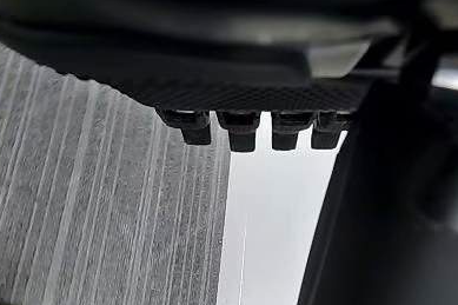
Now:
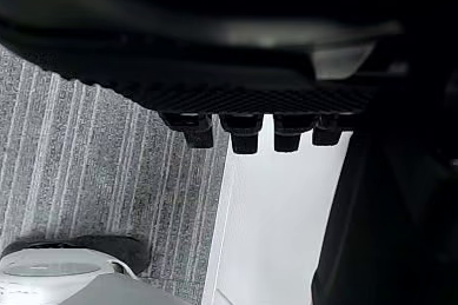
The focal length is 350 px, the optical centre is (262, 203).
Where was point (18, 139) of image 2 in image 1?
[48, 189]
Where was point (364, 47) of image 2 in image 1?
on the gripper
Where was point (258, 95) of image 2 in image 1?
on the gripper
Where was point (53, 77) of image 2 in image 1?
[82, 135]
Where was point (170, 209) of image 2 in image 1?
[182, 250]
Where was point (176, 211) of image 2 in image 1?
[187, 252]
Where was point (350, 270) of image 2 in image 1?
on the gripper
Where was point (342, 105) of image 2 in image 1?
on the gripper
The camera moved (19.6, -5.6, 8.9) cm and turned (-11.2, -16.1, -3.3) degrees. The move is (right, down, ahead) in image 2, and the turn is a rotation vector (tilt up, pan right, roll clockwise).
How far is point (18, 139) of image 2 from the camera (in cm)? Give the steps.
Same point in image 1: (48, 189)
Lens distortion: small
Corrected for the turn = (48, 189) rotated by (11.2, 16.1, 3.3) degrees = (165, 116)
Parallax in x = 165 - 18 = 147 px
Pixels from centre = 165 - 262 = -97 px
Depth = (focal length × move right - pixels from centre × move ahead) / parallax = (350 × 19.6 - (-97) × 8.9) / 147 = (6860 - (-863.3)) / 147 = 7723.3 / 147 = 52.5 cm
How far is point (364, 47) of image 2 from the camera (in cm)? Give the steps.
Same point in image 1: it moves with the camera, so can't triangulate
Depth by eye ≈ 4.8 cm
